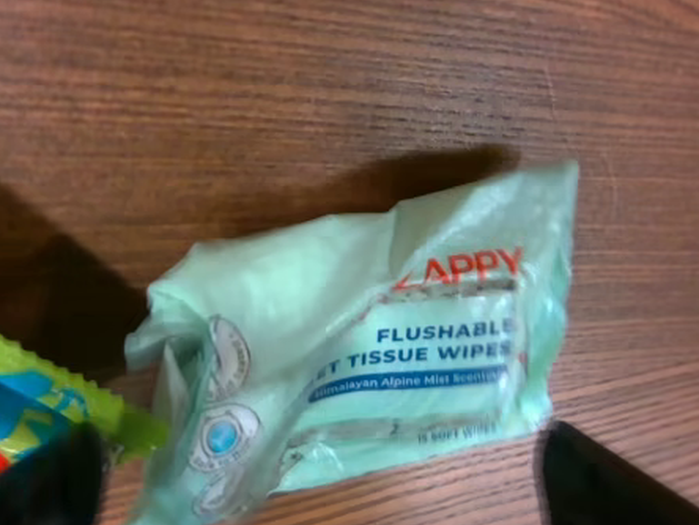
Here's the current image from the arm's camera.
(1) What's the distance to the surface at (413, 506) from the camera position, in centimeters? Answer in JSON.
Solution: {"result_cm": 17.2}
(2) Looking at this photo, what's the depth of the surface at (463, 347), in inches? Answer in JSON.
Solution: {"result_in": 4.5}
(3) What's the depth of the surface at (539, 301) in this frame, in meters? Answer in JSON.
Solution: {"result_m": 0.119}
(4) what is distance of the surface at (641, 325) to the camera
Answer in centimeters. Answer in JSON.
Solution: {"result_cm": 18.7}
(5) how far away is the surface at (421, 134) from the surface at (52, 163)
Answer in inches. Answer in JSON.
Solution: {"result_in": 3.2}
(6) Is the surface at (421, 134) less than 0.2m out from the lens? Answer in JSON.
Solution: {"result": true}
